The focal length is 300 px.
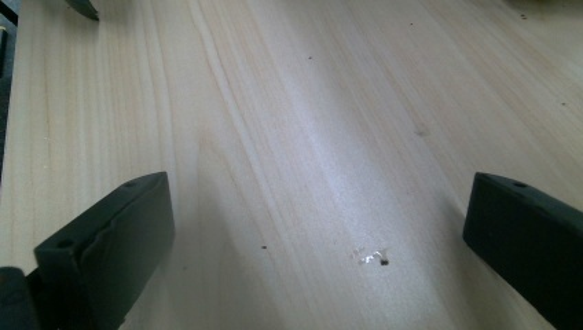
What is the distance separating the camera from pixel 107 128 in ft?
0.379

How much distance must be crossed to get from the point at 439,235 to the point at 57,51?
6.91 inches

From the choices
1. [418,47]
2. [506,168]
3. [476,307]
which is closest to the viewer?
[476,307]

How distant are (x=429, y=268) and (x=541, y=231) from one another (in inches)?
1.39

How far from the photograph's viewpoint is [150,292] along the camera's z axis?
88 mm

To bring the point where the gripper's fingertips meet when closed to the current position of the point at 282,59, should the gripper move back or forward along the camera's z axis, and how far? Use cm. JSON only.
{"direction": "forward", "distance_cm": 1.9}

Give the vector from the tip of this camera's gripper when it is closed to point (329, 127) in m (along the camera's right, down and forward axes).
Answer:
(0.006, -0.021, 0.003)

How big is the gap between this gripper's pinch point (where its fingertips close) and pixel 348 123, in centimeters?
2.7

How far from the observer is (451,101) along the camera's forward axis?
0.395ft

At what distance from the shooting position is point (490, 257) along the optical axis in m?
0.076

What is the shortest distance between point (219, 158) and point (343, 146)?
0.150 ft

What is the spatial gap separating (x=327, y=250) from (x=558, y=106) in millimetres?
111

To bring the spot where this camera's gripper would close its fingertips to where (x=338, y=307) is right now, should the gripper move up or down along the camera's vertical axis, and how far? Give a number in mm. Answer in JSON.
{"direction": "down", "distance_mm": 35}

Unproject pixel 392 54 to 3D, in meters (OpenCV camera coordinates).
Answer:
(0.045, -0.049, 0.133)

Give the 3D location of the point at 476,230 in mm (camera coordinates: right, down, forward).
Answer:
(50, 18, 79)

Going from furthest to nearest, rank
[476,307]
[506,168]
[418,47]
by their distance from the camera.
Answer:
[418,47] → [506,168] → [476,307]

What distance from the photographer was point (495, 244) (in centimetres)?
7.4

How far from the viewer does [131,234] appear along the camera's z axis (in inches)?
2.58

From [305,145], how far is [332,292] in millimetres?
51

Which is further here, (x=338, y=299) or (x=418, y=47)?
(x=418, y=47)

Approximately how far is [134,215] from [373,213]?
0.231 ft

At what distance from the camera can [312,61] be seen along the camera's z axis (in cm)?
13.1

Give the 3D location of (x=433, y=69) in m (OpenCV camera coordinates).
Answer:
(0.062, -0.041, 0.128)

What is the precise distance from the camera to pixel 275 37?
138 mm

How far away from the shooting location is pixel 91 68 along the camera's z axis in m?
0.130

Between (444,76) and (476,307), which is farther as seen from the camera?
(444,76)

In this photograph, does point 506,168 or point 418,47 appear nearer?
point 506,168
